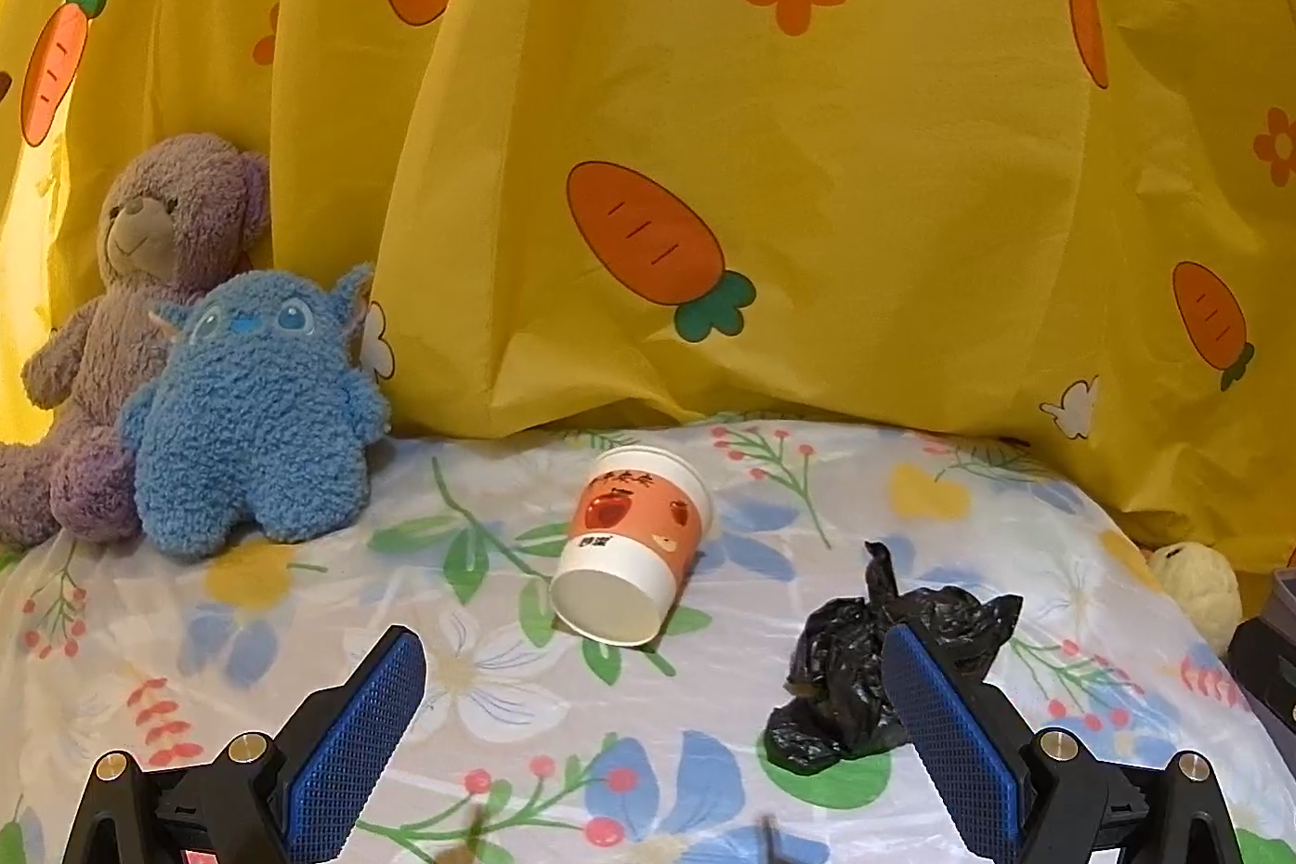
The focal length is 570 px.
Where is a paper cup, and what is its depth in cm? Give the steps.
Pixel: (642, 517)
Opposite edges: (590, 638), (670, 452)
Span in the image = sqrt((670 - 590)**2 + (638 - 452)**2) = 202 px
Physical span ~ 10.0 cm
Distance = focal length * physical span / span in the image = 570 * 10.0 / 202 = 28.2 cm
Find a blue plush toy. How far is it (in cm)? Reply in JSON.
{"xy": [260, 421], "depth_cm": 28.0}
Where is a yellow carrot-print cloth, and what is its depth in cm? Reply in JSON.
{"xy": [1040, 164], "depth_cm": 24.8}
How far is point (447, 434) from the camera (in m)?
0.386
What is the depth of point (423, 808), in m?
0.177
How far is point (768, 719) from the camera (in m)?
0.223
